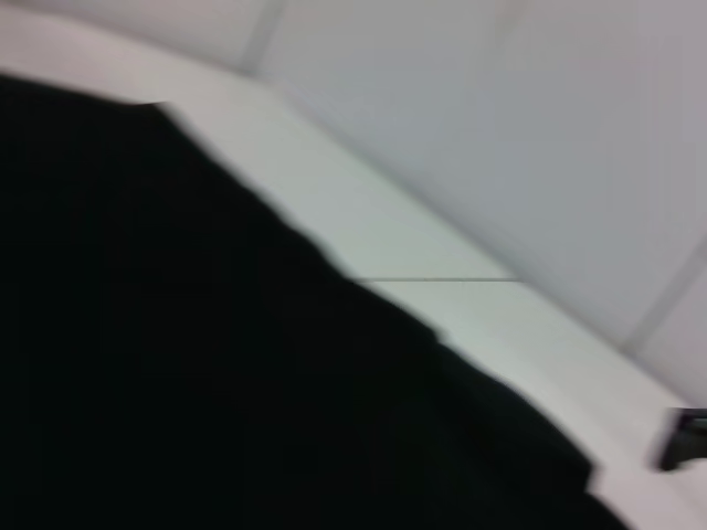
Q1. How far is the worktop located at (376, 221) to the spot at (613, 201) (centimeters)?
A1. 31.3

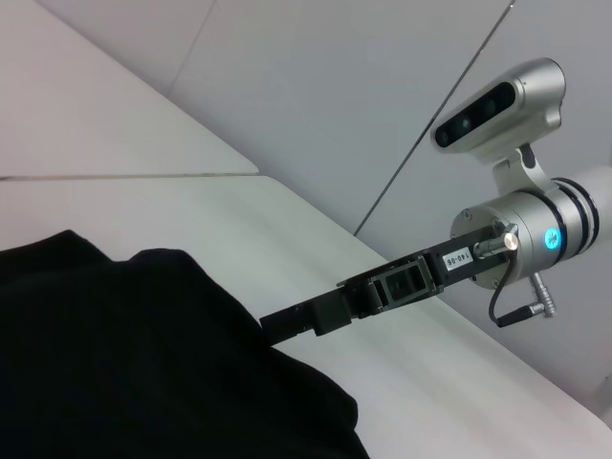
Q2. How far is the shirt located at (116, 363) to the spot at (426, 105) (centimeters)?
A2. 61.4

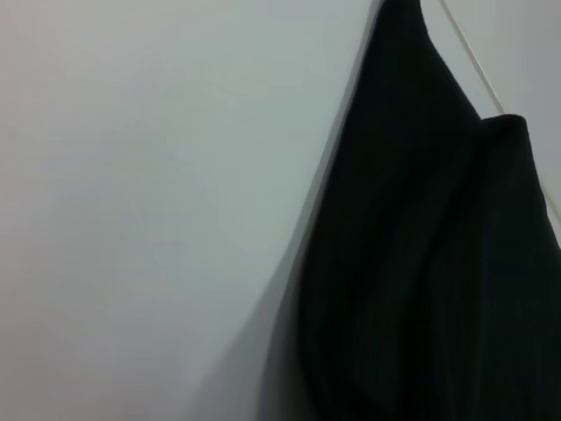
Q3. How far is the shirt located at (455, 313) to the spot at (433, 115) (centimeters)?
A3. 8.1

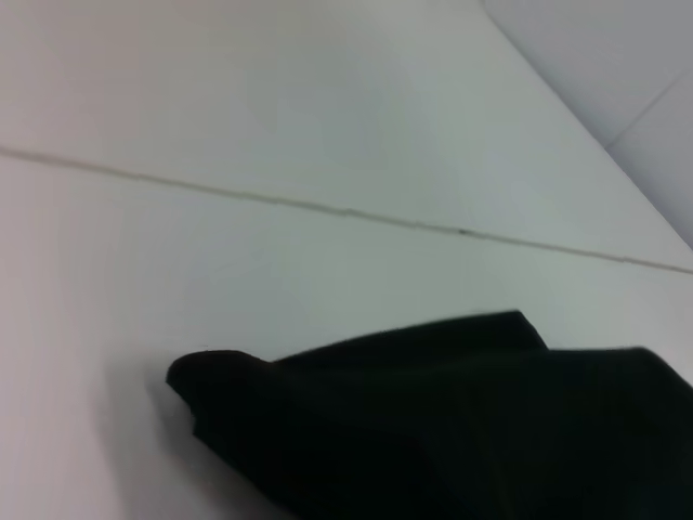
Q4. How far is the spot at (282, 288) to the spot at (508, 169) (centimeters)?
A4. 35.9

